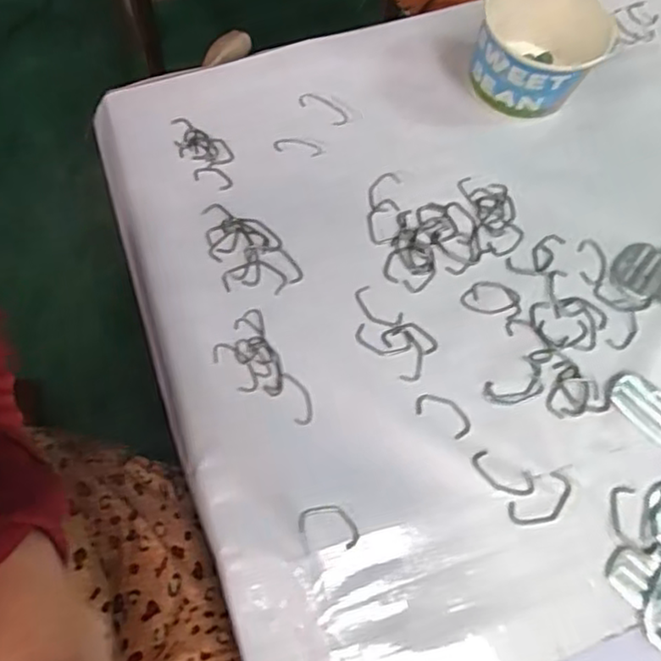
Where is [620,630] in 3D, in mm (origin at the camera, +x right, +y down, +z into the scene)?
(150, 151, 412)

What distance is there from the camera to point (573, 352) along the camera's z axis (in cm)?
46.0

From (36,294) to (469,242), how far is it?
3.144 ft

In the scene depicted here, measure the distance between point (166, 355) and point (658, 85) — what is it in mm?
457

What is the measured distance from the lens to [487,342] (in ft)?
1.498

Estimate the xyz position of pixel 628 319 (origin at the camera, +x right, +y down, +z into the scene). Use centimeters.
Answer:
(19.7, -1.4, 47.3)

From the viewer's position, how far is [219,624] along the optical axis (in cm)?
53.0

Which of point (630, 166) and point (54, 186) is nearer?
point (630, 166)

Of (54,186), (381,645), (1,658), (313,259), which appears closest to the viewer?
(1,658)

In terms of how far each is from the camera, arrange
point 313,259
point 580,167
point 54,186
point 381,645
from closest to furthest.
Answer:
point 381,645 < point 313,259 < point 580,167 < point 54,186

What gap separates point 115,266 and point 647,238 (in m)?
0.961

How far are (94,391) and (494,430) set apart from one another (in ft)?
2.815

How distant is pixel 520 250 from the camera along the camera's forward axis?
0.483 metres

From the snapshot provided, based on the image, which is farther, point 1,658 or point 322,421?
point 322,421

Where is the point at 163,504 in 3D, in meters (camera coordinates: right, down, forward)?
(-0.130, 0.126, 0.526)

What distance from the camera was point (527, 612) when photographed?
412mm

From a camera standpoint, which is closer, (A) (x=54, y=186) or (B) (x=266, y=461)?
(B) (x=266, y=461)

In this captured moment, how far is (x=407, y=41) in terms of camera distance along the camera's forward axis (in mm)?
531

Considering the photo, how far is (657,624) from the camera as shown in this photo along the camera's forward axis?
16.32 inches

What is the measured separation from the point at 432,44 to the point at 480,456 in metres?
0.332

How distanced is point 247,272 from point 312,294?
0.158 ft

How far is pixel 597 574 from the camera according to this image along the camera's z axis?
0.422 metres

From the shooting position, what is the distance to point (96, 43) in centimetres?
135.6
